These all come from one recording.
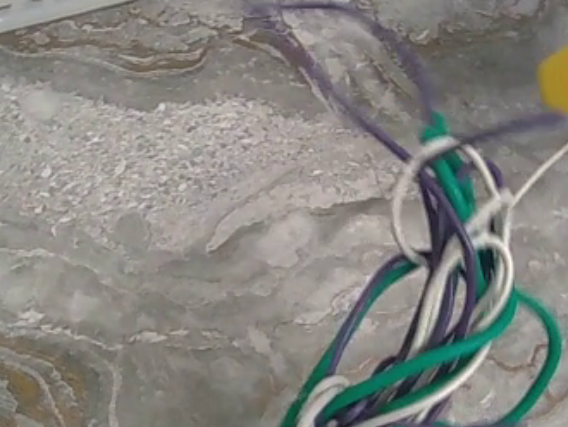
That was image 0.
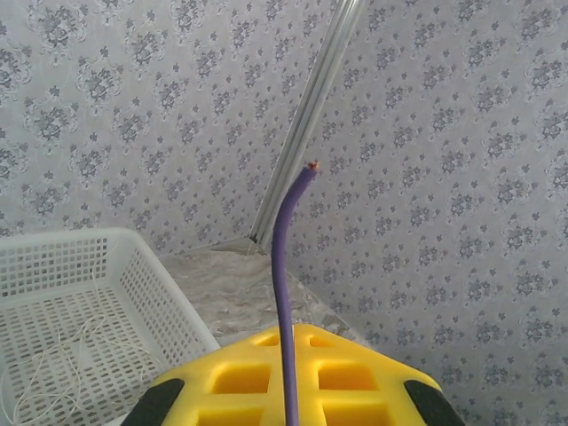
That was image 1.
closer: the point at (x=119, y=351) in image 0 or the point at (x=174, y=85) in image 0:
The point at (x=119, y=351) in image 0.
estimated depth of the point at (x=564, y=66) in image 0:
20.2 centimetres.
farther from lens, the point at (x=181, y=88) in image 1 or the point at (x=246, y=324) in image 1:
The point at (x=246, y=324) in image 1.
